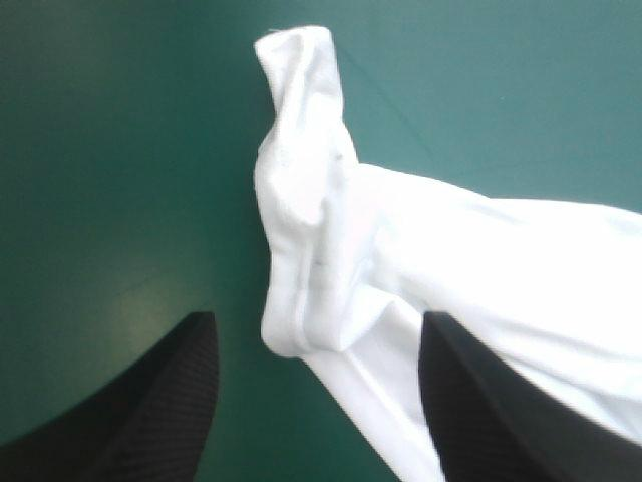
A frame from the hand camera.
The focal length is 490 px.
- the spot at column 473, row 45 to the spot at column 114, row 348 dist (cm): 23.3
- the spot at column 603, row 367 to the spot at column 252, row 161 dist (cm): 19.1
- the spot at column 206, row 325 to the spot at column 530, row 87 dist (cm): 20.2
- the spot at column 206, row 325 depth from viewpoint (cm): 10.7
- the spot at column 473, row 45 depth estimate (cm): 24.1
